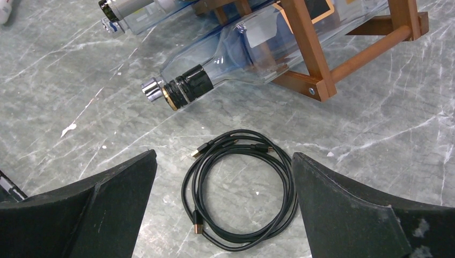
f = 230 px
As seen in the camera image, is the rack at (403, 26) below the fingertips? No
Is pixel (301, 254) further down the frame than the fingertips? Yes
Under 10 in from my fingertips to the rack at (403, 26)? Yes
